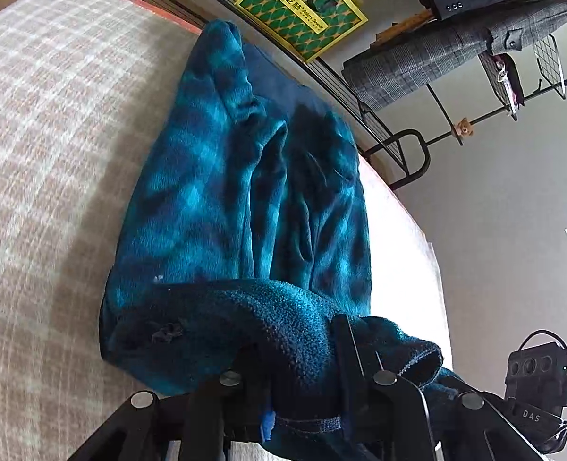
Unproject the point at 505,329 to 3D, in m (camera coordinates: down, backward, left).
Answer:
(0.428, -0.954, -0.991)

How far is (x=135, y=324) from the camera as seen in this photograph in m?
0.128

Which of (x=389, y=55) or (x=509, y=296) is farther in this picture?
(x=509, y=296)

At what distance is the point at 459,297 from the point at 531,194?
2.274ft

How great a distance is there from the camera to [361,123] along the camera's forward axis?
43.03 inches

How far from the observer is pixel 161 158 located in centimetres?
22.7

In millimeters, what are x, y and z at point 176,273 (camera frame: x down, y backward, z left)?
(30, -197, 78)

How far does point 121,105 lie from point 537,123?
199.1 cm

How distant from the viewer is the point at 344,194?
1.210 feet

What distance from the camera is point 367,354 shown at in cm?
8.9

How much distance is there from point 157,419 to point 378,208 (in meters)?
0.622

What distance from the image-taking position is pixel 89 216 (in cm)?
20.6

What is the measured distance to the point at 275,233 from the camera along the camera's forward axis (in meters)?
0.295

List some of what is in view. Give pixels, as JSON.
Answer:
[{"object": "bed", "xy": [20, 163]}]

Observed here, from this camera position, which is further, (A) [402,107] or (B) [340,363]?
(A) [402,107]

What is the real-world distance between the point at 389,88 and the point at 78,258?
987 mm

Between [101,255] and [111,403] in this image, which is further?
[101,255]

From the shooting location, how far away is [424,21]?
0.689 m
